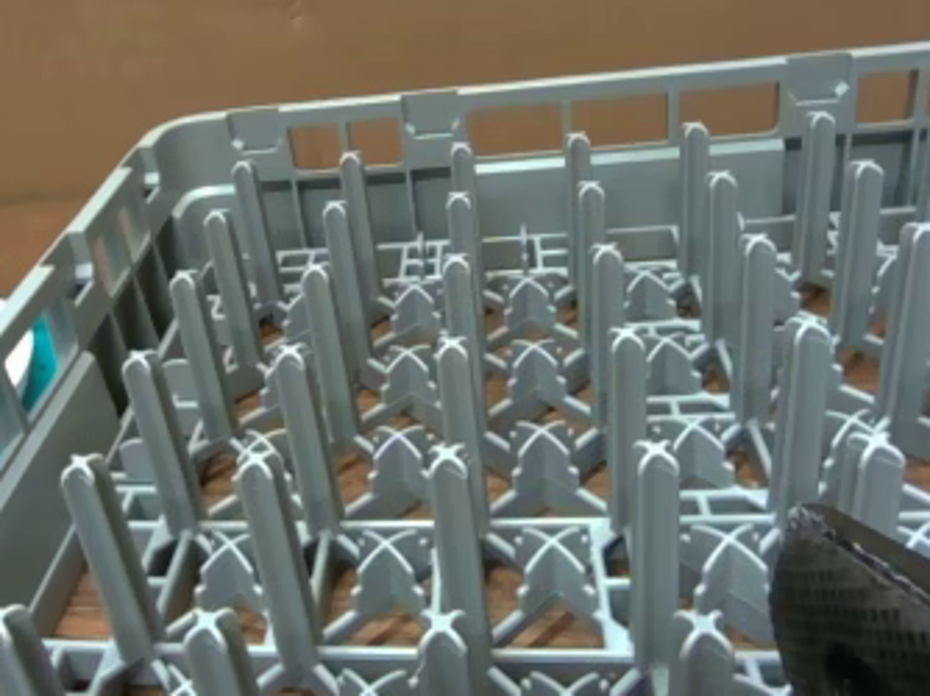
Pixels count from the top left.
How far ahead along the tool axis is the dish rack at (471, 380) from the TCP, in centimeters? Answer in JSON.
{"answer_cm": 20.7}
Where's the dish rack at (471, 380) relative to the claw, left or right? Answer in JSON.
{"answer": "right"}
